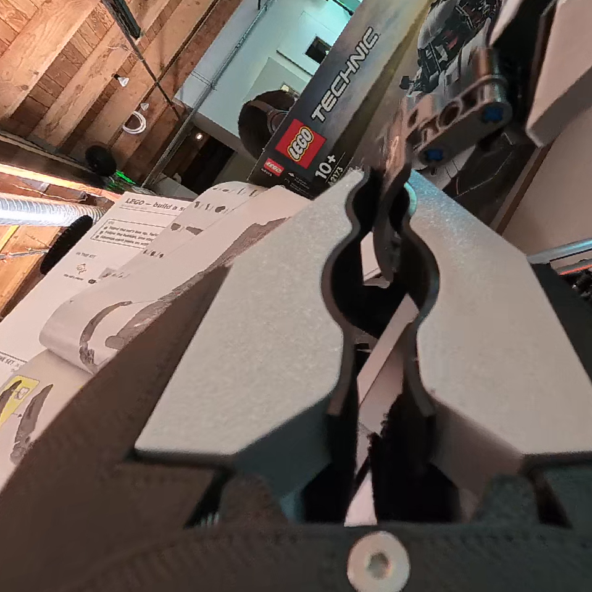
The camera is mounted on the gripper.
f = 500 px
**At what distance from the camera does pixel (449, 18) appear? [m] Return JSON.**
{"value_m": 0.498}

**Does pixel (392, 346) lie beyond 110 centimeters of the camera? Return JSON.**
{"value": false}

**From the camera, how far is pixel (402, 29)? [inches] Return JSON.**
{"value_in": 19.6}

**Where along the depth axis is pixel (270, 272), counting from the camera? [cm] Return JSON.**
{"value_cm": 9.6}

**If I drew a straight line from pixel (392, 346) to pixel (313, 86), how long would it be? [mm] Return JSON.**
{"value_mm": 331}

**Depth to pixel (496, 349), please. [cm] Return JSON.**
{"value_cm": 7.5}

